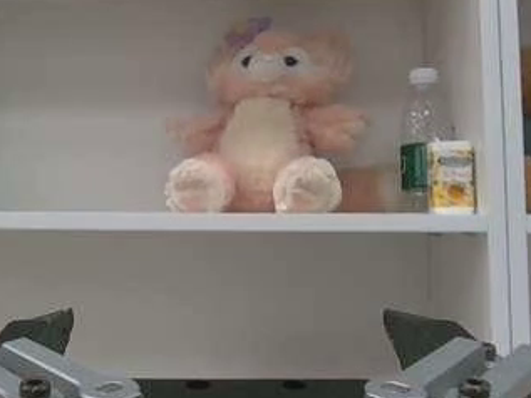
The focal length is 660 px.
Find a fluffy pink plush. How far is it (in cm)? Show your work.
Pixel: (252, 159)
Endpoints: (203, 116), (364, 116)
Size in the image = 364 - 203 = 161 px
True size ≈ 20.2 cm
Depth = focal length · true size / size in the image = 660 · 20.2 / 161 = 82.8 cm
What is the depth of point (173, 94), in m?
0.95
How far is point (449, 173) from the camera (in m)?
0.70
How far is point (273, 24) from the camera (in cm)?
94.8
